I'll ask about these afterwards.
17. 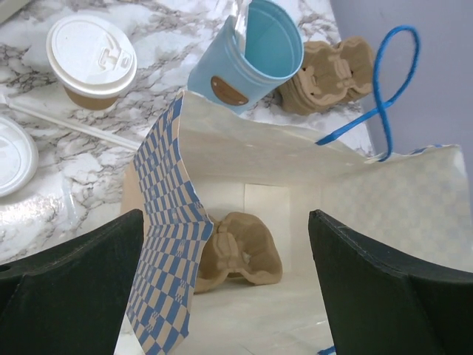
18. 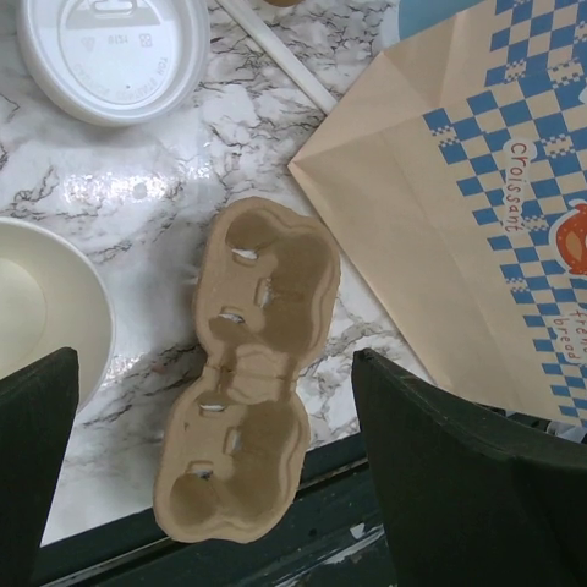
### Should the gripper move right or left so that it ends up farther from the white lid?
Right

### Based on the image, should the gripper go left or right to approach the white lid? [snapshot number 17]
Left

